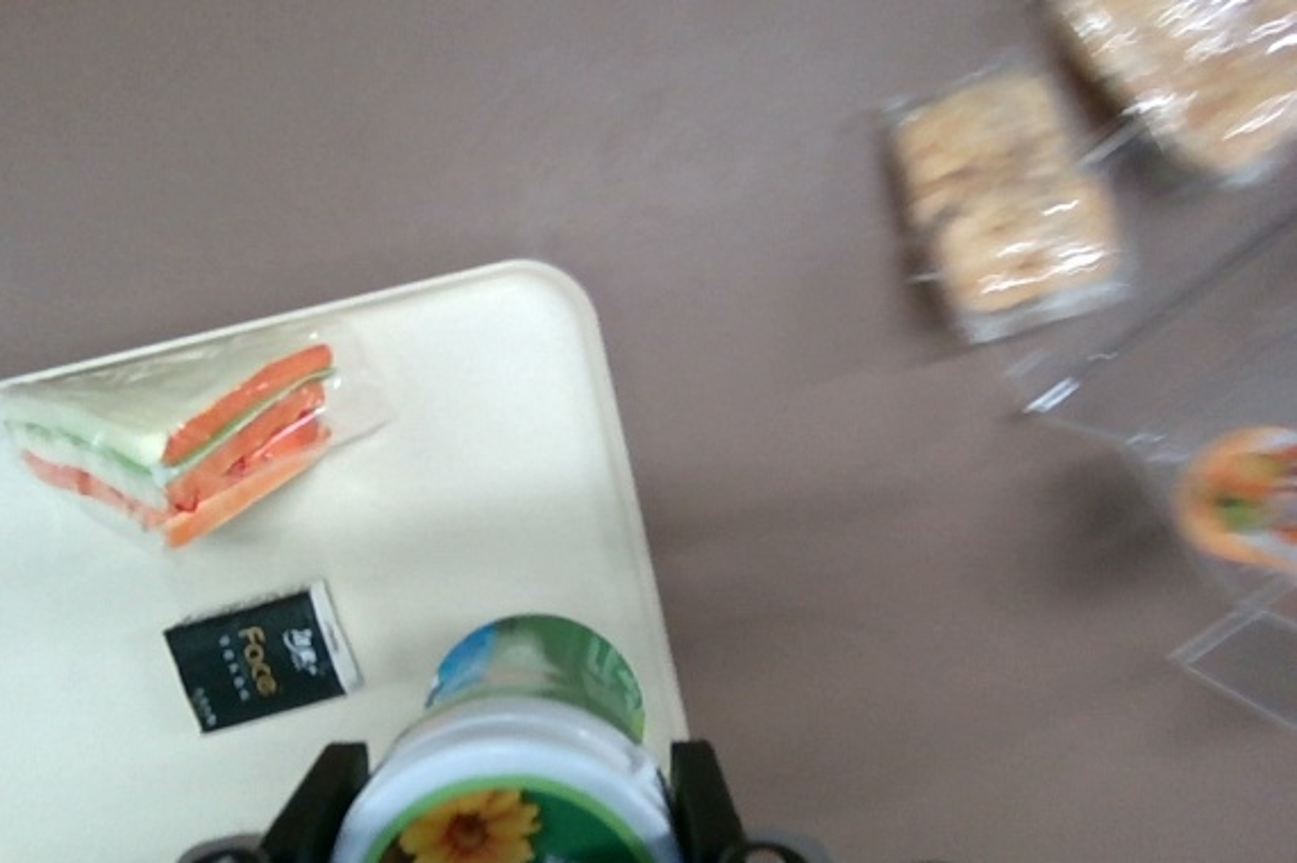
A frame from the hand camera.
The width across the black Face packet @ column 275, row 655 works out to 5.3 cm.
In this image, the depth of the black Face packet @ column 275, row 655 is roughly 40.2 cm.
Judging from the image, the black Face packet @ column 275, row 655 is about 7.6 cm long.
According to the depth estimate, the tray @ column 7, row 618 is 42.8 cm from the camera.
